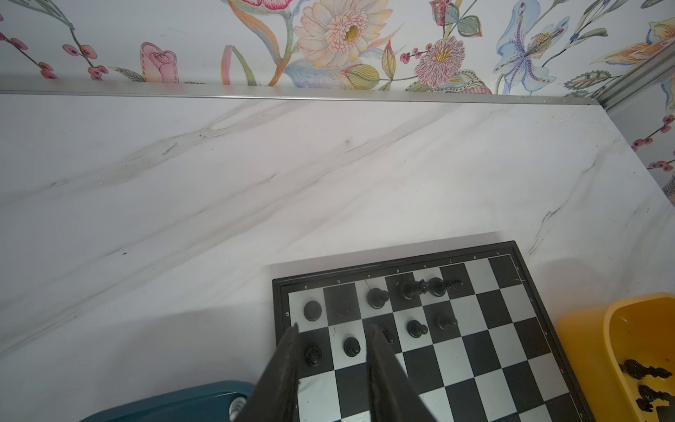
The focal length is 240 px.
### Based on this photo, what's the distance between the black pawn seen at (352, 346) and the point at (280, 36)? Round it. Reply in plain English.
Somewhere around 39 cm.

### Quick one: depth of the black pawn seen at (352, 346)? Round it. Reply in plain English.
Maybe 23 cm.

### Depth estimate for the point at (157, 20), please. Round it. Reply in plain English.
The depth is 30 cm.

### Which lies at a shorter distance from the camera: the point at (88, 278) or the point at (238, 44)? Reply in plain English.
Closer: the point at (88, 278)

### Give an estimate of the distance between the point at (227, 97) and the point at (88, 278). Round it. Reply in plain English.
Somewhere around 26 cm.

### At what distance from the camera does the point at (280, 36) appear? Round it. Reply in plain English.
About 34 cm.

